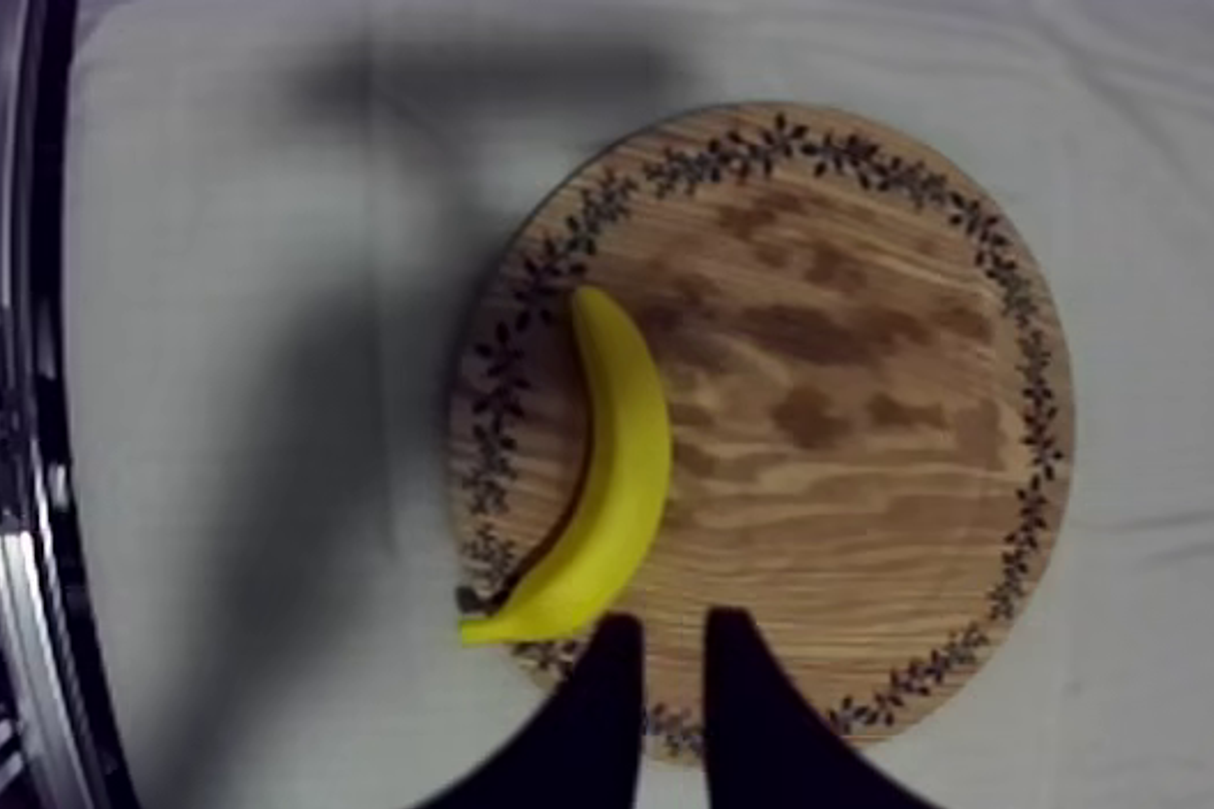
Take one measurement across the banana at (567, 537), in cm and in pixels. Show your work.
Physical size ≈ 12.7 cm
Edge pixels: (527, 645), (643, 337)
Size in the image = √((643 − 527)² + (645 − 337)²) = 329 px
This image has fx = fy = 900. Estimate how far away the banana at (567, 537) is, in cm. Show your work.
Depth = focal length × physical size / size in the image = 900 × 12.7 / 329 = 34.7 cm
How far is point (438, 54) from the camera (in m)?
0.325
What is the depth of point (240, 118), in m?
0.305
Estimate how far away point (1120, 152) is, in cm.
42.8
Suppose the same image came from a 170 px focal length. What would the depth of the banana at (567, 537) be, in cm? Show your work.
Depth = focal length × physical size / size in the image = 170 × 12.7 / 329 = 6.6 cm
